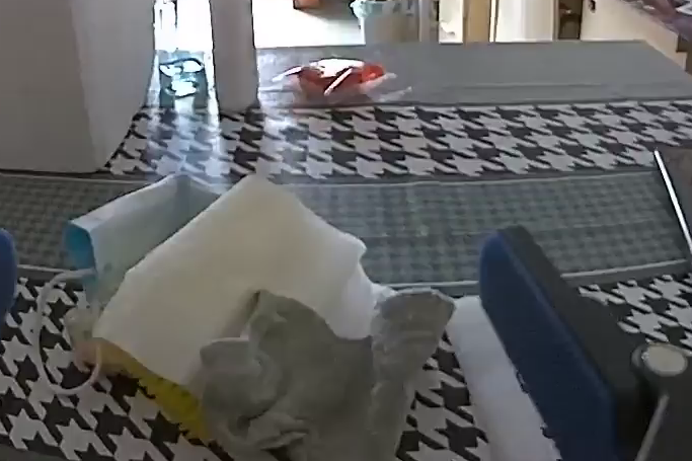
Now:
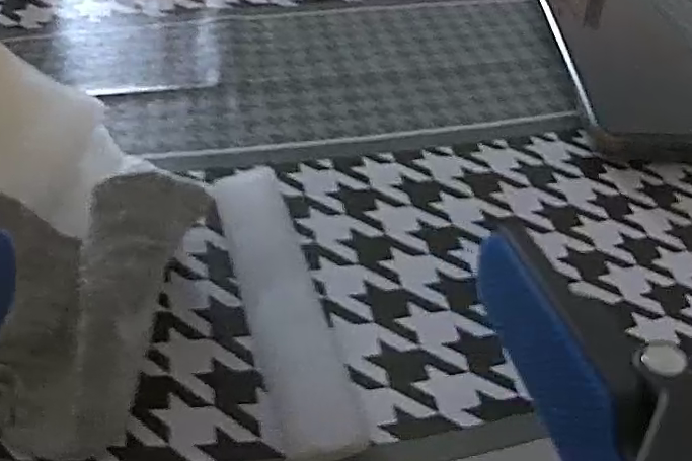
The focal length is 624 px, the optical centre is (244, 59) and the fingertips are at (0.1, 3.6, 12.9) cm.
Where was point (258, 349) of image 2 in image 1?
[477, 413]
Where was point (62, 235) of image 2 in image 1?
[338, 336]
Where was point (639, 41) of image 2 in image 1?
out of view
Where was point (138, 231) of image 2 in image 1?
[422, 327]
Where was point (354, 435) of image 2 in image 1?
out of view
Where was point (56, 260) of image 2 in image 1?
[335, 353]
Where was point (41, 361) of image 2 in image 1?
[330, 419]
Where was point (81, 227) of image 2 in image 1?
[358, 329]
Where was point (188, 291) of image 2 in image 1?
[427, 377]
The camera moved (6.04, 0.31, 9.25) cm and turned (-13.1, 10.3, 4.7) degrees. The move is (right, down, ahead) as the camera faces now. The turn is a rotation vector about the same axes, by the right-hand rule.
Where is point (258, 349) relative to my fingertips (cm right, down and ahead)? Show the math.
In image 1: (477, 413)
Lens distortion: too large to triangulate
Estimated depth ≈ 16.3 cm
Right of the camera ≈ 0.4 cm
Down from the camera ≈ 8.2 cm
From the fingertips = (right, down, depth) − fingertips = (0.4, 8.2, 16.3) − (0.1, 3.6, 12.9) = (0.3, 4.6, 3.4) cm
If I closed now, would that point be between the fingertips? no
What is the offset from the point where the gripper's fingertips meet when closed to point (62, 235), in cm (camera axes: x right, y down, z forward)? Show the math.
In image 1: (338, 336)
Lens distortion: too large to triangulate
Estimated depth ≈ 19.0 cm
Right of the camera ≈ -5.9 cm
Down from the camera ≈ 5.7 cm
From the fingertips = (right, down, depth) − fingertips = (-5.9, 5.7, 19.0) − (0.1, 3.6, 12.9) = (-6.0, 2.1, 6.1) cm
If I closed now, would that point be between the fingertips? no
